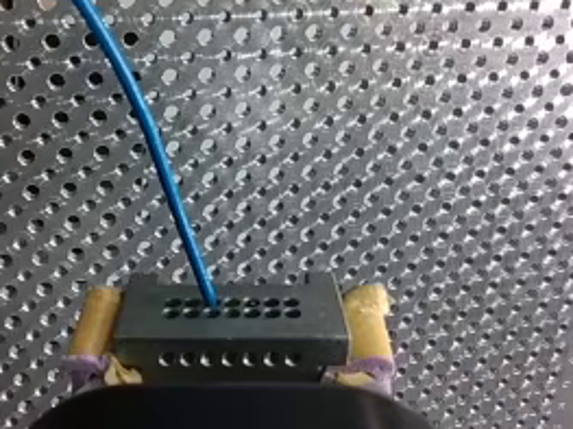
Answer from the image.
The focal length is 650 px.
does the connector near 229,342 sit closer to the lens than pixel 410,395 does yes
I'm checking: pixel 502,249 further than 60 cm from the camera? no
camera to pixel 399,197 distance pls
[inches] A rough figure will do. Depth: 16 in.
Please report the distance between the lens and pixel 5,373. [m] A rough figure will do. That's 0.39 m.
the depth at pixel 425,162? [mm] The depth is 410 mm.
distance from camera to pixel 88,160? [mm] 354 mm, roughly.
